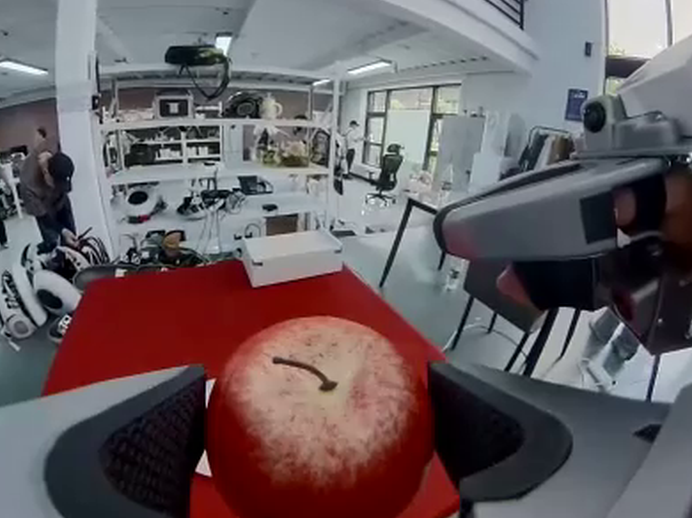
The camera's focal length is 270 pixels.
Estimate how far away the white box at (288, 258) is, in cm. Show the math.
Actual span ~ 24.9 cm
Edges: (244, 263), (341, 252)
Span in the image = sqrt((341 - 244)**2 + (263 - 252)**2) = 98 px
Distance from the camera = focal length * actual span / span in the image = 270 * 24.9 / 98 = 68.6 cm
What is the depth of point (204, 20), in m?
2.880
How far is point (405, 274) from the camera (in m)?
2.227
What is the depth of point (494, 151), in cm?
358.8
